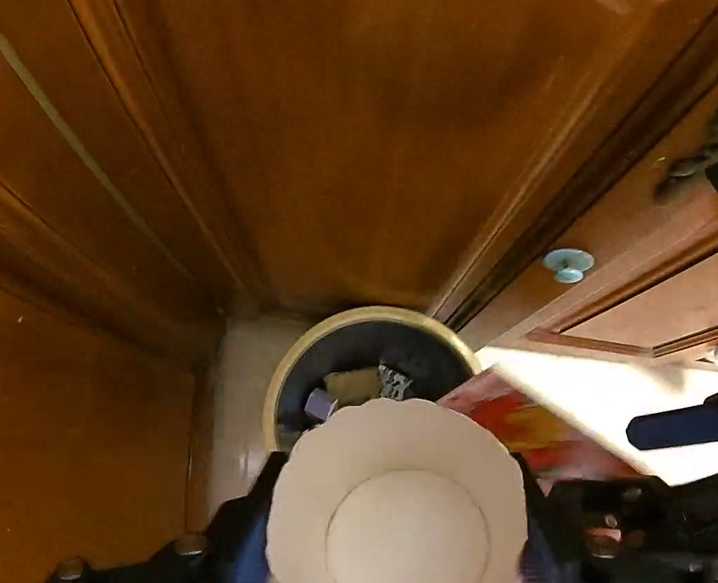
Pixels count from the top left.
What distance is the spot at pixel (547, 237) from the camera at?
a: 271 millimetres
b: 164 millimetres
a
Between the spot at pixel (632, 423) and the spot at pixel (137, 314), which is nearer the lens?
a: the spot at pixel (632, 423)
b: the spot at pixel (137, 314)
a
What's the camera's distance to the spot at pixel (33, 237)?
a: 192 millimetres
b: 324 millimetres
a
How far from the camera would you say the spot at pixel (394, 168) is?
a: 121 millimetres
b: 482 millimetres
c: 61 millimetres
d: 241 millimetres
d
Report the depth value at the spot at pixel (79, 141).
a: 219 millimetres
b: 137 millimetres
a
